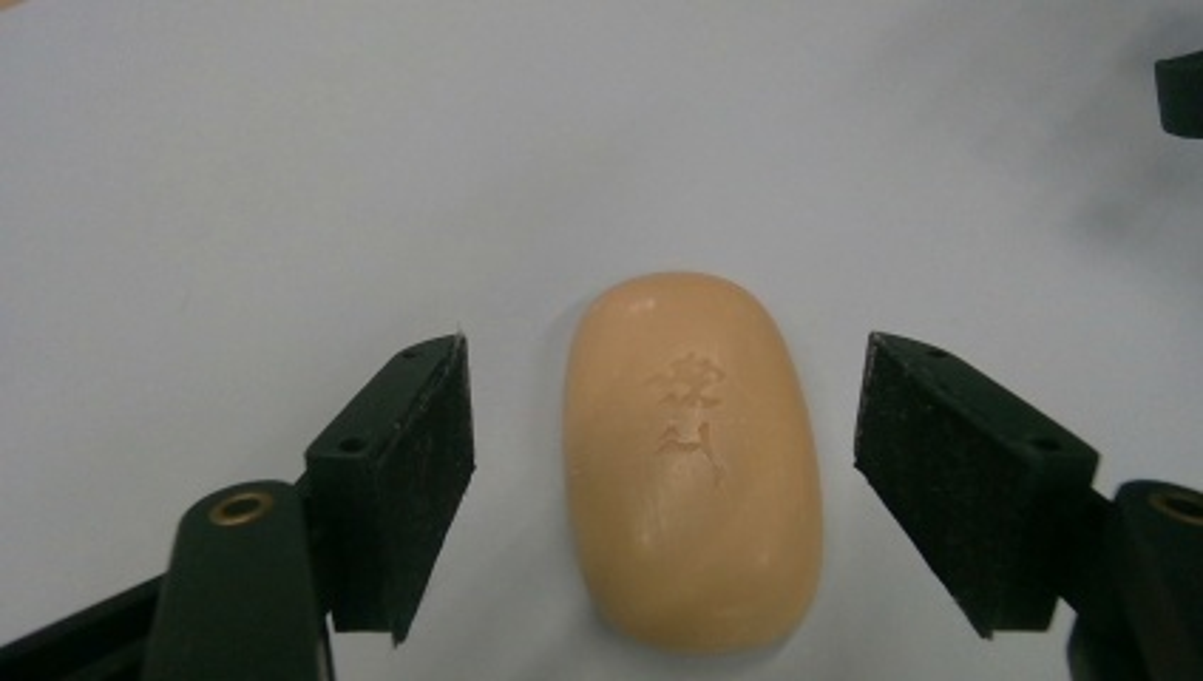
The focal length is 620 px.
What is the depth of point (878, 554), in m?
0.15
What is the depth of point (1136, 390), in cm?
16.6
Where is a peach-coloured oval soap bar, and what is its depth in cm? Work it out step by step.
Location: (693, 458)
Edge pixels: (564, 477), (815, 449)
Size in the image = √((815 - 564)² + (477 - 449)²) = 253 px
Actual size ≈ 5.8 cm
Depth = focal length · actual size / size in the image = 620 · 5.8 / 253 = 14.2 cm
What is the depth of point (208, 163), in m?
0.21
